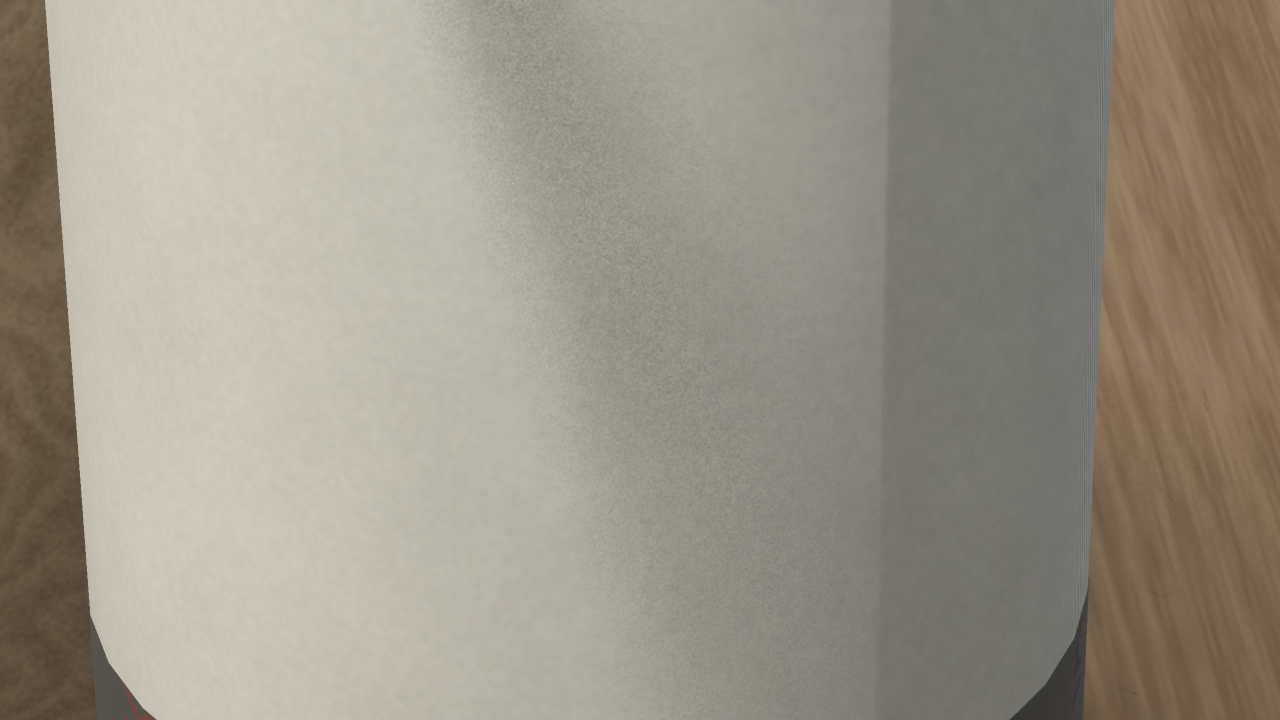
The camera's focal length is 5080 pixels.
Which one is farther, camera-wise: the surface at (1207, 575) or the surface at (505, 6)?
The surface at (1207, 575)

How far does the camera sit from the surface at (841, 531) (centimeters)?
40.1cm

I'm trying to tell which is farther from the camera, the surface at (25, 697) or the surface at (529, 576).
The surface at (25, 697)

